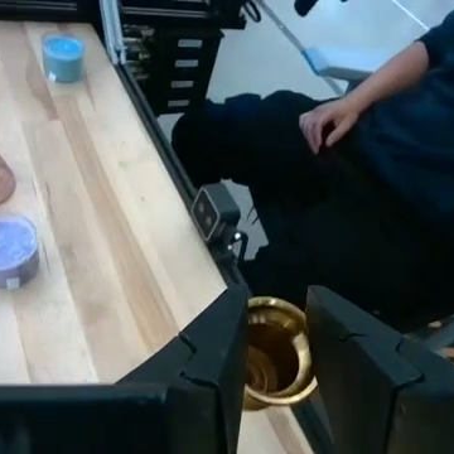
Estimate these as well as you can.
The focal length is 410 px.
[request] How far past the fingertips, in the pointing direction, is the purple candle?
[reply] Approx. 208 mm.
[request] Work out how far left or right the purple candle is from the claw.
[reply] 205 mm to the left, more or less.
